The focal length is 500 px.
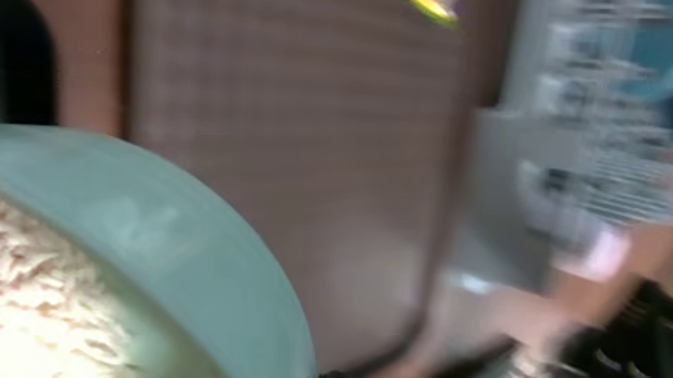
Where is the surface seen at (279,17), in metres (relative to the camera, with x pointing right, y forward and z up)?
(-0.032, 0.276, 0.093)

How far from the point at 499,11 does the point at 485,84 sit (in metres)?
0.059

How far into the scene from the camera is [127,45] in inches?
8.64

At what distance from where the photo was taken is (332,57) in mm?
312

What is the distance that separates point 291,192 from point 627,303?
0.267 m

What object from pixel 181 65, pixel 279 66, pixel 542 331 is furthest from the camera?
pixel 542 331

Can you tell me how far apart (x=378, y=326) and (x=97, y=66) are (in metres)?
0.312

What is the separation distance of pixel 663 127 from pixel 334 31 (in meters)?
0.484

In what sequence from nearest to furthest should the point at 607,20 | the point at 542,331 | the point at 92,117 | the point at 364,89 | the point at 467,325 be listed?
1. the point at 92,117
2. the point at 364,89
3. the point at 607,20
4. the point at 467,325
5. the point at 542,331

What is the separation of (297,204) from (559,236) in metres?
0.225

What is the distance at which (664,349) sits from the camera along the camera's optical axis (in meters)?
0.352

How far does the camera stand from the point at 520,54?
0.418m

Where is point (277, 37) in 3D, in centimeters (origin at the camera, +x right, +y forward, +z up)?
(-3.3, 27.8, 8.3)

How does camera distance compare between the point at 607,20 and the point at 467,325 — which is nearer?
the point at 607,20

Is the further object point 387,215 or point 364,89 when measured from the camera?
point 387,215

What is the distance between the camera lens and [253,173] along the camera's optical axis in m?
0.288

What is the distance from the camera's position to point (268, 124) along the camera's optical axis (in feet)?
0.945

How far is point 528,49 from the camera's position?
414 millimetres

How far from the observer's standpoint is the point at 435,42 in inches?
15.17

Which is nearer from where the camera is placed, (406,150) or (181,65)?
(181,65)

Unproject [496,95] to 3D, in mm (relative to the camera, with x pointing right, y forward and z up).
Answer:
(134, 434, 78)

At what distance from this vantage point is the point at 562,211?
0.406 metres

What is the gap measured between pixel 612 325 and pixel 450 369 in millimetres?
234
